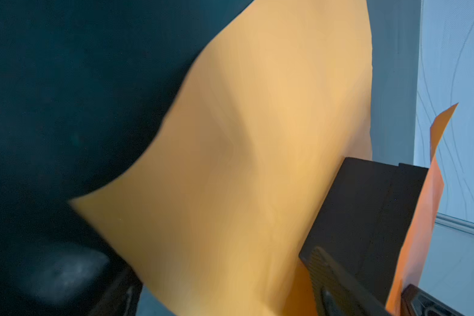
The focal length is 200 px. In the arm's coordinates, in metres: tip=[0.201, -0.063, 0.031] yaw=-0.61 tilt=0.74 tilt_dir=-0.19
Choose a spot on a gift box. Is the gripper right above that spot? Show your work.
Gift box: pixel (369, 217)
Spot straight below the gripper: (199, 238)
Error right in the image ≈ 0.167 m
Error up in the image ≈ -0.032 m (as if seen from straight overhead; perspective puts the point's pixel above the landing spot)
Image right, in the arm's axes = (cos(yaw), sin(yaw)) = (cos(-0.61), sin(-0.61)) = (0.820, -0.573)
Image up, in the arm's axes = (-sin(yaw), cos(yaw)) = (0.573, 0.820)
Move = error right · image right + error up · image up = 0.167 · (0.820, -0.573) + (-0.032) · (0.573, 0.820) = (0.119, -0.122) m
Target = tip + move = (0.201, -0.063) + (0.119, -0.122) = (0.320, -0.185) m
Length of the move = √(0.119² + (-0.122)²) = 0.170 m
Lined up (within 0.02 m)? 0.170 ≥ 0.02, so no
